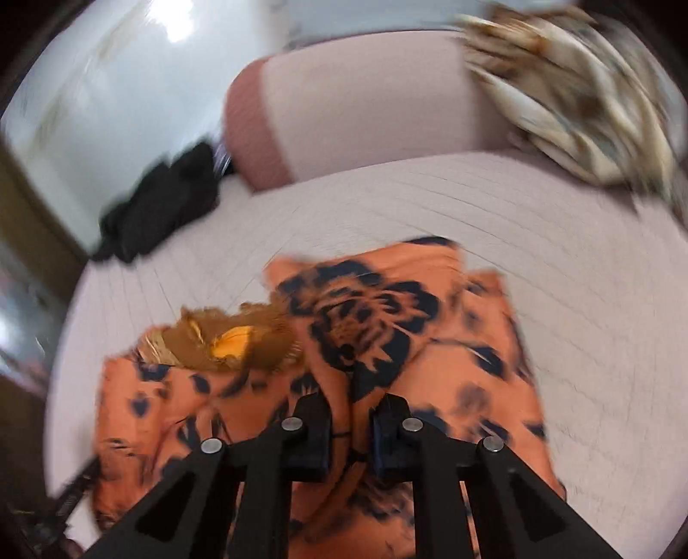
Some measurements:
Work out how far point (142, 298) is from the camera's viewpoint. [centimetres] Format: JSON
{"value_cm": 23.1}
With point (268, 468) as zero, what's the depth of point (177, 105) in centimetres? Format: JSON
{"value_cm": 33.7}
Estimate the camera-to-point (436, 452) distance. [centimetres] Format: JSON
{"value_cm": 6.2}
